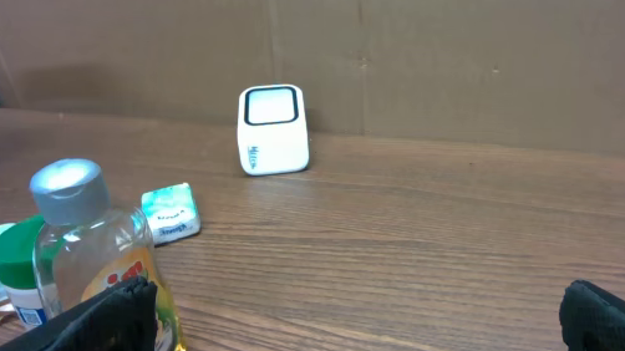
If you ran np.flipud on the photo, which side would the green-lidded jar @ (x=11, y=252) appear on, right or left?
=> Left.
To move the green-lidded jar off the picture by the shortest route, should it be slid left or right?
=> Left.
